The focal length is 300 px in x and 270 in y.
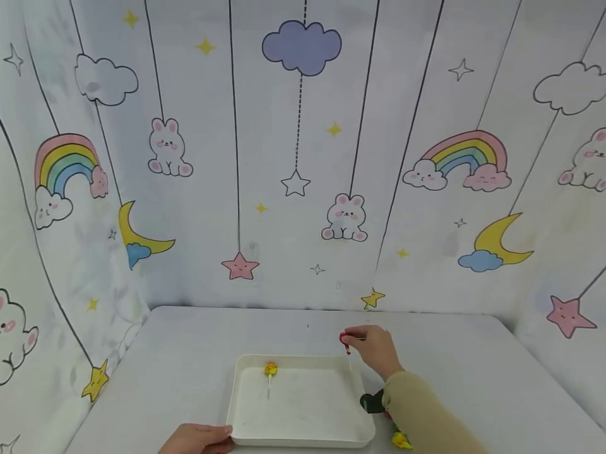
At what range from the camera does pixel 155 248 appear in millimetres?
768

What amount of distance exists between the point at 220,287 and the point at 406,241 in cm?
52.4

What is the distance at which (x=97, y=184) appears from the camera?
55.3 cm

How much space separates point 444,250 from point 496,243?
0.408ft

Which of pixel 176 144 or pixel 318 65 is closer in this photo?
pixel 318 65

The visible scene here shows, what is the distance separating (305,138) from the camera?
63.8cm

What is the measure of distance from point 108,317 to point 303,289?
48.3cm

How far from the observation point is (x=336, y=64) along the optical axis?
562 mm

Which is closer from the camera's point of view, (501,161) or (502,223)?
(501,161)

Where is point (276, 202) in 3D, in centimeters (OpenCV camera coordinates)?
(-6.4, -6.4, 70.4)

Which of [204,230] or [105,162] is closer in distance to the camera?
[105,162]

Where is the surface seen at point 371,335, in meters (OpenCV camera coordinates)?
(0.131, 0.234, 0.585)

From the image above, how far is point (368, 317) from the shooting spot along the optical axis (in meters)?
0.894

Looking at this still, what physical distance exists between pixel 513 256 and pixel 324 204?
1.735 feet

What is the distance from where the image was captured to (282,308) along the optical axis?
875mm

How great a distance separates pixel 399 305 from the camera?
2.931 feet

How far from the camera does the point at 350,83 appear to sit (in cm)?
58.0

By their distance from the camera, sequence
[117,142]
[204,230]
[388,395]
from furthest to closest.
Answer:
[204,230] → [117,142] → [388,395]

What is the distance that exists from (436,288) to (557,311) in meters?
0.253

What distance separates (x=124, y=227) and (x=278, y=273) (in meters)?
0.415

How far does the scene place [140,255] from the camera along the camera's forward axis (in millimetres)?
769

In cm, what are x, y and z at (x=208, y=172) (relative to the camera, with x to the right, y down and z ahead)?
(-22.1, -14.0, 67.5)

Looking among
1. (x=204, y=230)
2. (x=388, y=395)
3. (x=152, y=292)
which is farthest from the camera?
(x=152, y=292)
